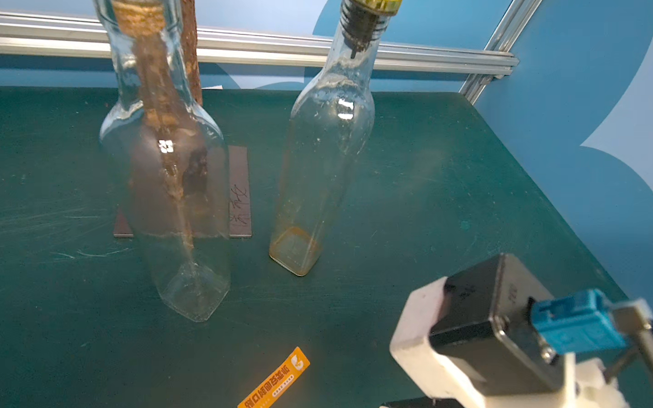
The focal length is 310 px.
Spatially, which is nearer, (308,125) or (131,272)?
(308,125)

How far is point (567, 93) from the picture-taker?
571mm

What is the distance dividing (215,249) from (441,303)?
0.181 meters

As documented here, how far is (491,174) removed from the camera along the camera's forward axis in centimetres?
56.4

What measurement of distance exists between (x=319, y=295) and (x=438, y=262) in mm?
180

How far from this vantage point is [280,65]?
20.90 inches

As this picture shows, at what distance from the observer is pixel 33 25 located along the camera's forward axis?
1.197 feet

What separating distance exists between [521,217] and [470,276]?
50.2 centimetres

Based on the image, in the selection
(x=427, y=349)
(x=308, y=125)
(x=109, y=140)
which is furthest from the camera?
(x=308, y=125)

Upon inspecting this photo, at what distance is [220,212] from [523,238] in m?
0.480

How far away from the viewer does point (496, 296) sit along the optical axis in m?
0.085

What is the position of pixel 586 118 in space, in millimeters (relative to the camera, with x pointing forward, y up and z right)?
(548, 137, 455)

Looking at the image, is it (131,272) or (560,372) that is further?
(131,272)

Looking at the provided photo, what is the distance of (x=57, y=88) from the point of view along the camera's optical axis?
1.393 feet

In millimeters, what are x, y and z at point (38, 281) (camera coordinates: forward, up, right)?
(284, -68, -265)

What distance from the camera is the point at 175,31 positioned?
0.450 ft

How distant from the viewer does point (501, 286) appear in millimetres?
87
